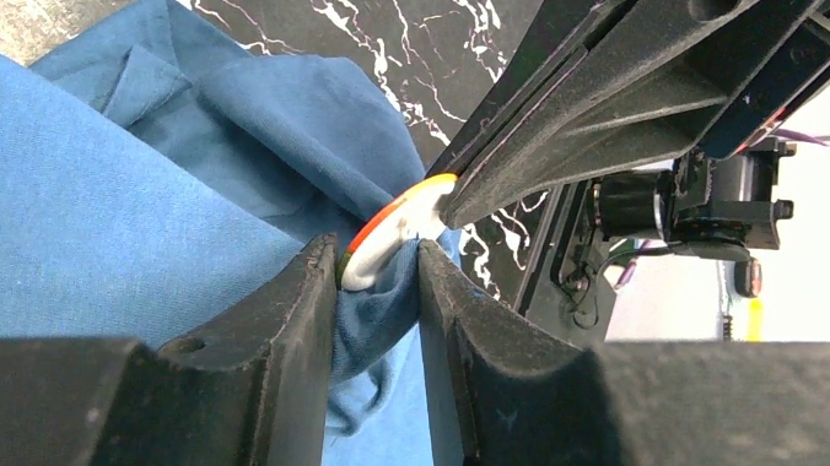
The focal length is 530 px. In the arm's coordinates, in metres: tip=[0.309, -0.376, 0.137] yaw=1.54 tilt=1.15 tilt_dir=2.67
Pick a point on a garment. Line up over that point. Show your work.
Garment: at (108, 180)
Spot straight below the gripper: (195, 243)
Error right in the picture ≈ -0.057 m
Error up in the picture ≈ 0.019 m
Picture right, in the arm's axes = (cos(yaw), sin(yaw)) = (cos(1.54), sin(1.54)) = (0.031, 1.000)
Picture up, in the arm's axes = (-sin(yaw), cos(yaw)) = (-1.000, 0.031)
Move = error right × picture right + error up × picture up = -0.057 × (0.031, 1.000) + 0.019 × (-1.000, 0.031) = (-0.021, -0.056) m
Target = tip + move = (0.309, -0.376) + (-0.021, -0.056) = (0.288, -0.432) m
Distance to move = √((-0.021)² + (-0.056)²) = 0.060 m
Lined up already (within 0.02 m)? 0.060 ≥ 0.02, so no
